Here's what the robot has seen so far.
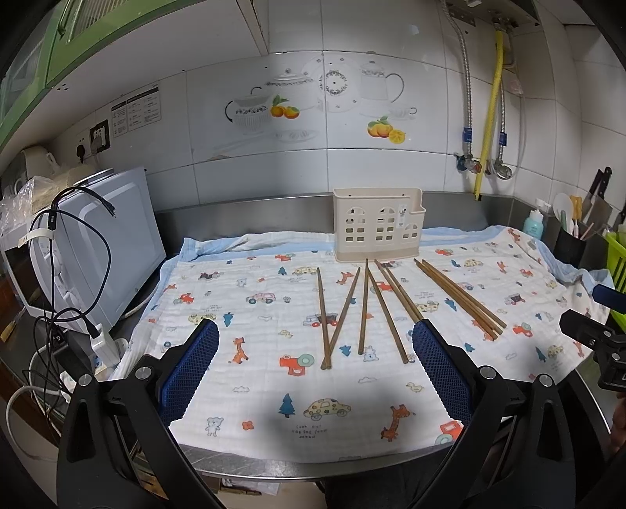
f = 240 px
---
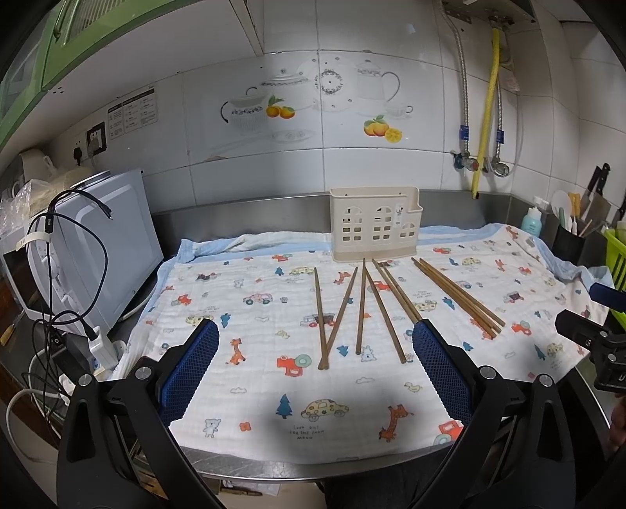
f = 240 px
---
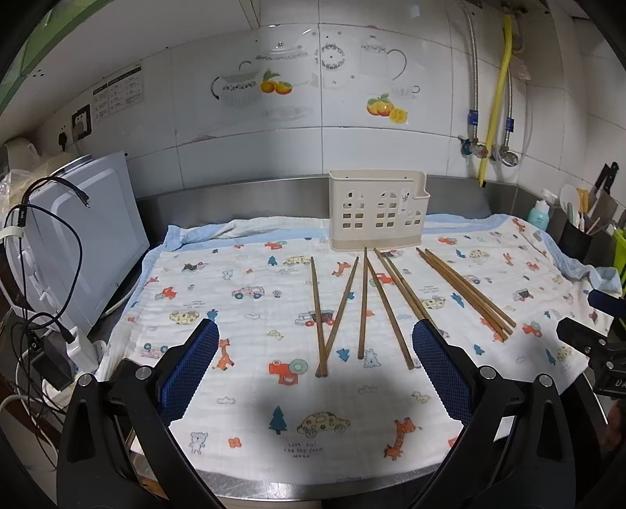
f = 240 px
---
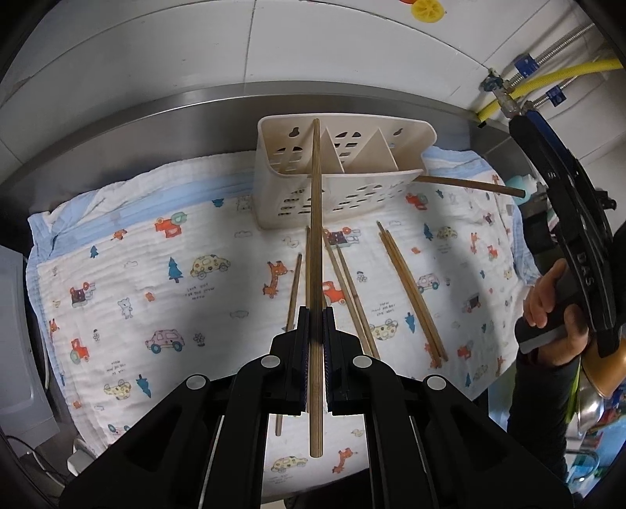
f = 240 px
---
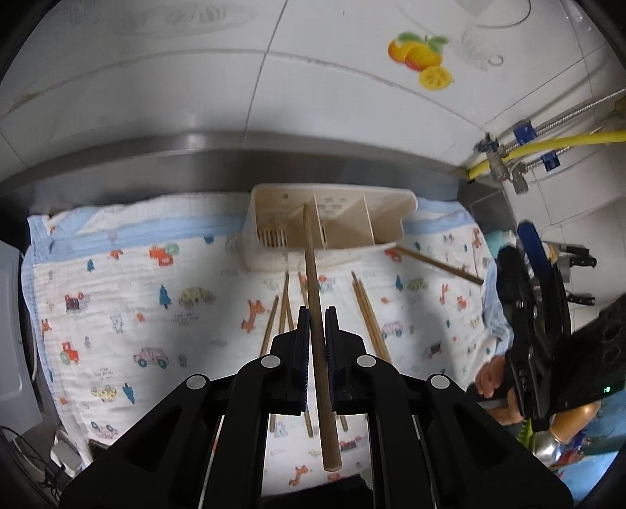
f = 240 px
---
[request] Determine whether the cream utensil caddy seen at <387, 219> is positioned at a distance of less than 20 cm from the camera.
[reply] nope
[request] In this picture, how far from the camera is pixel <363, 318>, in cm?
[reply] roughly 37.3 cm
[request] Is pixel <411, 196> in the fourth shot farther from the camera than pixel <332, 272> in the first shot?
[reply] nope
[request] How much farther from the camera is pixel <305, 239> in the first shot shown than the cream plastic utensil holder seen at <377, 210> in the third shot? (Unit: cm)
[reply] 15.9 cm
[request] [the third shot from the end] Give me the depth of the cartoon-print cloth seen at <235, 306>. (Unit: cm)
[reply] roughly 34.1 cm
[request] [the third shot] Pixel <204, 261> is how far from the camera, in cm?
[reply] roughly 43.9 cm
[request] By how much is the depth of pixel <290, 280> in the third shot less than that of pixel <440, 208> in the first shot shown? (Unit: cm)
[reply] 20.8 cm
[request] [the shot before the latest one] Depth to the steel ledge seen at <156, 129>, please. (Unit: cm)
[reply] roughly 19.6 cm
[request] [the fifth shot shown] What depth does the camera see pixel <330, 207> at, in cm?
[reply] roughly 28.7 cm
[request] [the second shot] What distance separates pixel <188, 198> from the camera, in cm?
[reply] roughly 55.1 cm
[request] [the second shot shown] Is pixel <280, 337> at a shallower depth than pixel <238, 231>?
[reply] yep
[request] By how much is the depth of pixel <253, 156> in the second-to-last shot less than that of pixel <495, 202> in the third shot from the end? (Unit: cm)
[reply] 27.6 cm
